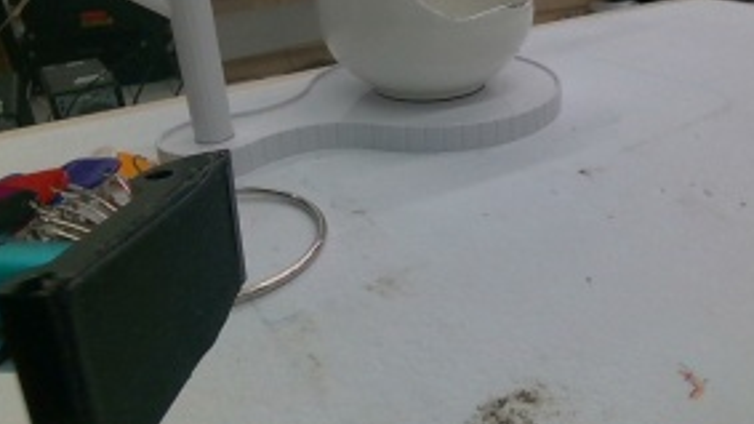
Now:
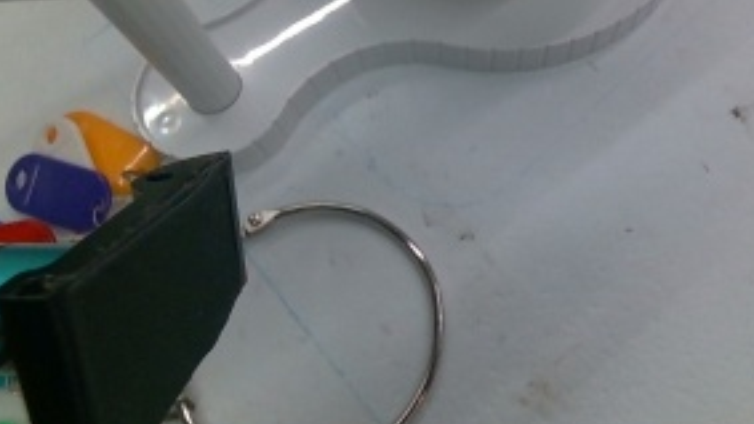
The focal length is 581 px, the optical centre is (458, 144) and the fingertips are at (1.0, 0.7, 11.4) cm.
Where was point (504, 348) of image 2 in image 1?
[366, 262]
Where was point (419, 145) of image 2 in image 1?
[343, 175]
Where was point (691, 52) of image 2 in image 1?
[554, 149]
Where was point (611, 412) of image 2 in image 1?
[443, 298]
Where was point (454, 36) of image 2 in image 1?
[383, 121]
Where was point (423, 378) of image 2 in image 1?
[297, 263]
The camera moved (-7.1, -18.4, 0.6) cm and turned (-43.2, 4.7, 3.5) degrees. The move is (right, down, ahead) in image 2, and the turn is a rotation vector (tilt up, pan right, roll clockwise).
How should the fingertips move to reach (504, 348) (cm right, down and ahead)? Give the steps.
In image 1: (366, 262)
Lens distortion: small
Corrected for the turn = (366, 262) rotated by (43.2, -4.7, -3.5) degrees = (289, -208)
Parallax in y = -208 − 348 = -556 px
Pixels from centre = -208 − 144 = -352 px
Depth = (focal length × move down − pixels from centre × move ahead) / parallax = (581 × (-18.4) − (-352) × 0.6) / (-556) = (-10690.4 − (-211.2)) / (-556) = -10479.2 / (-556) = 18.8 cm
Right of the camera = (x − centre x) × depth / focal length = (504 − 458) × 18.8 / 581 = 1.5 cm
Down from the camera = (y − centre y) × depth / focal length = (348 − 144) × 18.8 / 581 = 6.6 cm
From the fingertips = (right, down, depth) − fingertips = (1.5, 6.6, 18.8) − (1.0, 0.7, 11.4) = (0.5, 5.9, 7.4) cm
Between the fingers? no
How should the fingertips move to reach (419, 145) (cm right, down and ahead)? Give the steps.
In image 1: (343, 175)
Lens distortion: small
Corrected for the turn = (343, 175) rotated by (43.2, -4.7, -3.5) degrees = (233, -339)
Parallax in y = -339 − 145 = -484 px
Pixels from centre = -339 − 144 = -483 px
Depth = (focal length × move down − pixels from centre × move ahead) / parallax = (581 × (-18.4) − (-483) × 0.6) / (-484) = (-10690.4 − (-289.8)) / (-484) = -10400.6 / (-484) = 21.5 cm
Right of the camera = (x − centre x) × depth / focal length = (419 − 458) × 21.5 / 581 = -1.4 cm
Down from the camera = (y − centre y) × depth / focal length = (145 − 144) × 21.5 / 581 = 0.0 cm
From the fingertips = (right, down, depth) − fingertips = (-1.4, 0.0, 21.5) − (1.0, 0.7, 11.4) = (-2.4, -0.7, 10.1) cm
Between the fingers? no
